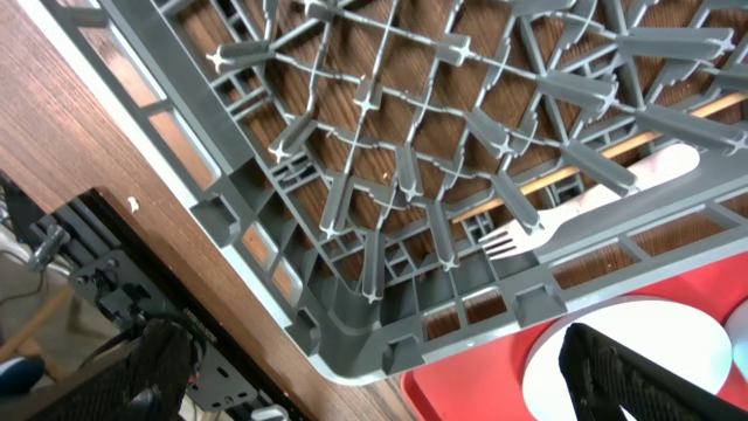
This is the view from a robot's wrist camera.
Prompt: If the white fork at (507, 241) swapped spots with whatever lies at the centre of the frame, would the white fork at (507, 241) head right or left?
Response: left

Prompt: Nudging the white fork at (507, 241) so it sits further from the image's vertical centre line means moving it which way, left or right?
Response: right

